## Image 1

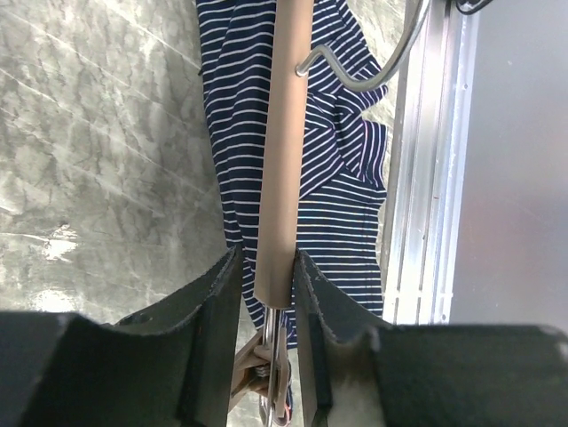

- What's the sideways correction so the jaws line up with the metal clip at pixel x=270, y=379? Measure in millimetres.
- Right 1 mm
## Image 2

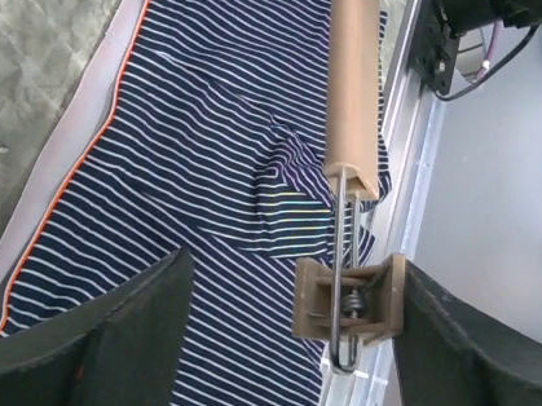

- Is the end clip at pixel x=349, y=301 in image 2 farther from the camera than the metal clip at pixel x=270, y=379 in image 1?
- No
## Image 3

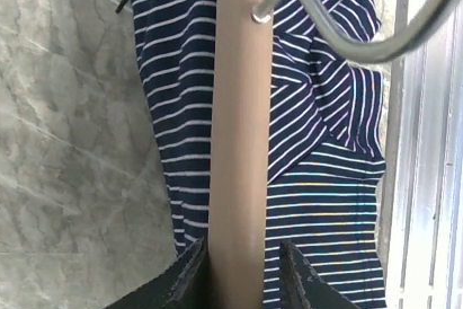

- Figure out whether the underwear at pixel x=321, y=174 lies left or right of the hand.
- Right
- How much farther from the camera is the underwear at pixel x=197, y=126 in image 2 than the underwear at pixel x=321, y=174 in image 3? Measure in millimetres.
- 51 mm
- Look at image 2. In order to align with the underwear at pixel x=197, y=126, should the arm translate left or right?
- Left
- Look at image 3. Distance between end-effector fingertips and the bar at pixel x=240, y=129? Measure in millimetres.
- 43 mm
